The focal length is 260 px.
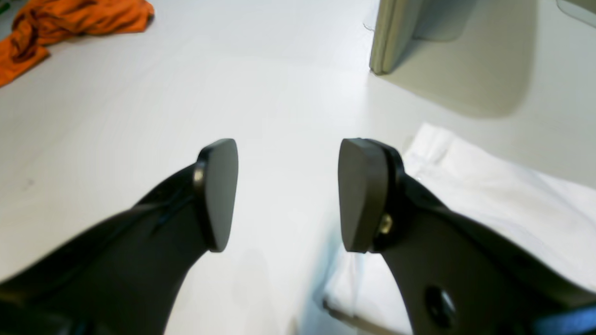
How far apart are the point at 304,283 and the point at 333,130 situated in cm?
16.9

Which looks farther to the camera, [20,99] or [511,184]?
[20,99]

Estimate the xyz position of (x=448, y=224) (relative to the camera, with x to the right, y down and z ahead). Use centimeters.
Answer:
(3.7, 1.4, 6.4)

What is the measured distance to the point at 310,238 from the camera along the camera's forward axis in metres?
0.230

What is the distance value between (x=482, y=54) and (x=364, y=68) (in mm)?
151

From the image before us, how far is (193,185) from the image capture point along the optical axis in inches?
3.21

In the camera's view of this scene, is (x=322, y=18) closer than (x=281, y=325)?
No

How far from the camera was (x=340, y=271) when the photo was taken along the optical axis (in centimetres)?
20.1

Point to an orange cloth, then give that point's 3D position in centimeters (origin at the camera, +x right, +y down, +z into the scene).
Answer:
[55, 23], at (-44.6, -26.4, 47.9)

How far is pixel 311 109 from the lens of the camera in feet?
1.093

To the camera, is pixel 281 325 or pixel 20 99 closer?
pixel 281 325

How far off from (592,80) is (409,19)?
0.212 meters

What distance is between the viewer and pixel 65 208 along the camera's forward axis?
0.953 ft

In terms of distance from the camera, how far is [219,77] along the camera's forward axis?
0.409 meters

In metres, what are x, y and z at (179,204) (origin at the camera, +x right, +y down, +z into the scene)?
(-0.034, 0.011, 0.076)

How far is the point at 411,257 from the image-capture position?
7.7 centimetres

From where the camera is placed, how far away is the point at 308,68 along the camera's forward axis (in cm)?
38.8

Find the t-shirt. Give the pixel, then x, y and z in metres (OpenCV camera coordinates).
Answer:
(498, 207), at (0.147, 0.030, 0.192)

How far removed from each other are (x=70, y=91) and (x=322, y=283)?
0.507 metres
